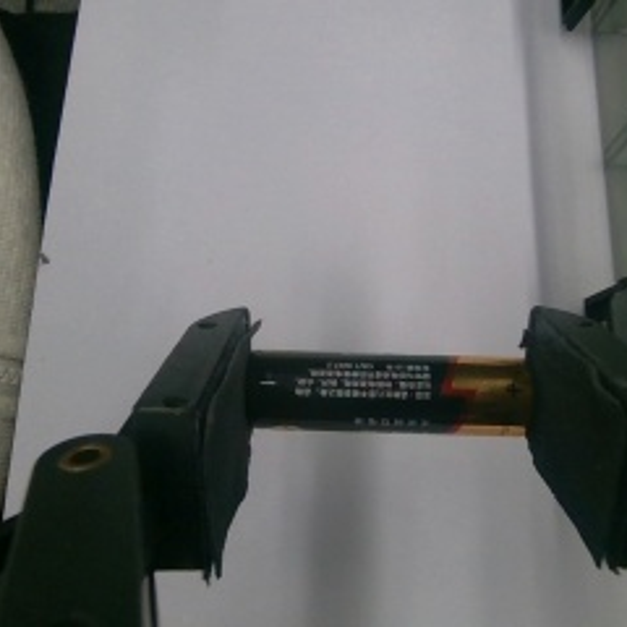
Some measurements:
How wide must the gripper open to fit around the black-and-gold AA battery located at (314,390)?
~0.011 m.
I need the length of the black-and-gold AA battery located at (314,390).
~0.042 m.
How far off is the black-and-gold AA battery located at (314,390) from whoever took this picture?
~0.084 m.
